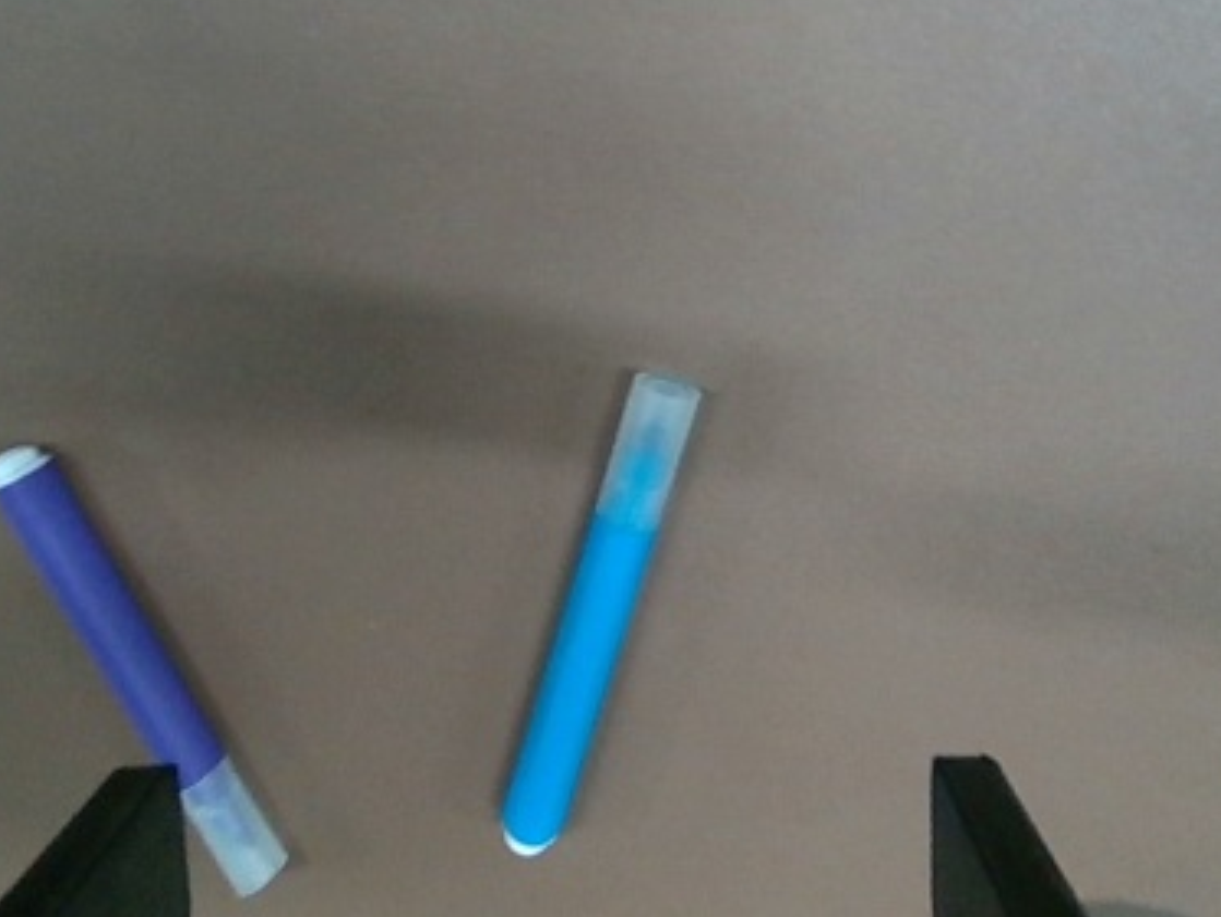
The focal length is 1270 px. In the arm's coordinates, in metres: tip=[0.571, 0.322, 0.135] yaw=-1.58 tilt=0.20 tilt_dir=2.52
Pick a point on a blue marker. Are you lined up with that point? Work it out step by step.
Blue marker: at (659, 411)
Spot straight below the gripper: (658, 415)
Error right in the picture ≈ 0.000 m
Error up in the picture ≈ 0.001 m
Picture right, in the arm's axes = (cos(yaw), sin(yaw)) = (cos(-1.58), sin(-1.58)) = (-0.009, -1.000)
Picture up, in the arm's axes = (-sin(yaw), cos(yaw)) = (1.000, -0.009)
Move = error right × picture right + error up × picture up = 0.000 × (-0.009, -1.000) + 0.001 × (1.000, -0.009) = (0.001, 0.000) m
Target = tip + move = (0.571, 0.322) + (0.001, 0.000) = (0.572, 0.322) m
Length of the move = √(0.001² + 0.000²) = 0.001 m
Lined up (within 0.02 m)? 0.001 < 0.02, so yes
